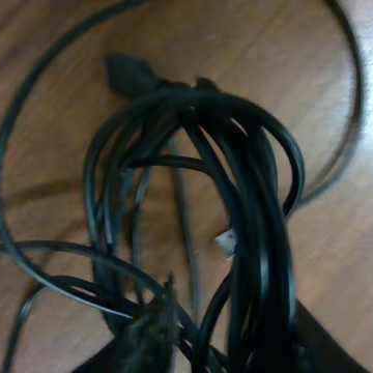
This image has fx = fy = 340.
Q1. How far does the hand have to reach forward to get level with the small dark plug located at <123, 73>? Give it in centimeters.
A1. 8.0

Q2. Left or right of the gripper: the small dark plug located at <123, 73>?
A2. left

